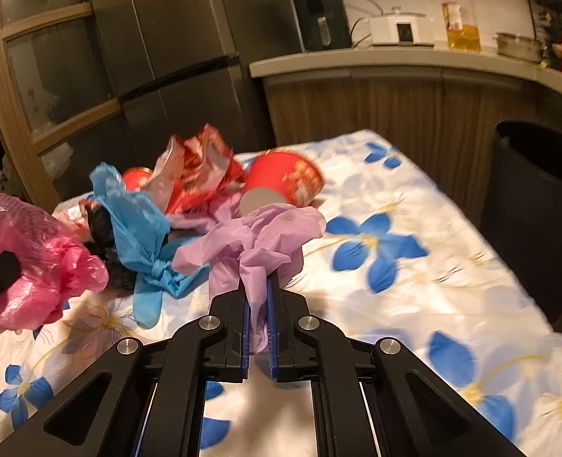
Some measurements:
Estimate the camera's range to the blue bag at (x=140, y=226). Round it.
From where the picture was taken, the blue bag at (x=140, y=226) is about 19 cm away.

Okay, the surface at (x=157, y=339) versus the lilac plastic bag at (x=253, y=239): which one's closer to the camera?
Depth-wise, of the surface at (x=157, y=339) and the lilac plastic bag at (x=253, y=239), the nearer is the lilac plastic bag at (x=253, y=239).

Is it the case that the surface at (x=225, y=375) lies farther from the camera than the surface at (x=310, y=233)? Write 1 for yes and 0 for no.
0

